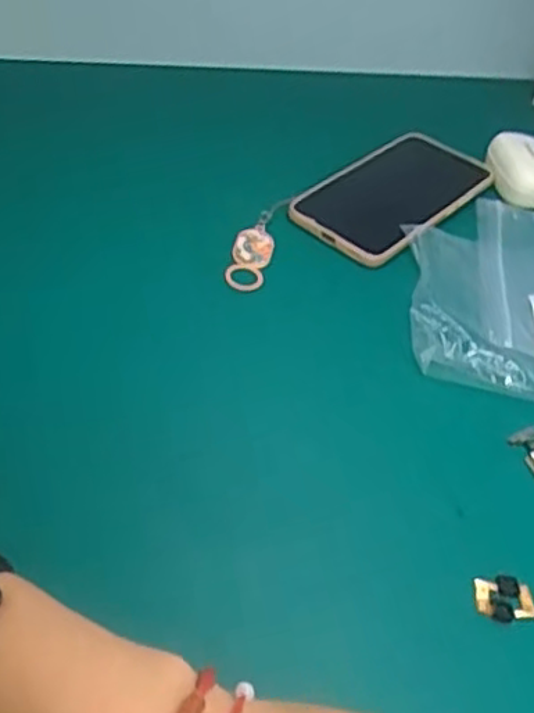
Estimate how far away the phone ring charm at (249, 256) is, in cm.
52.7
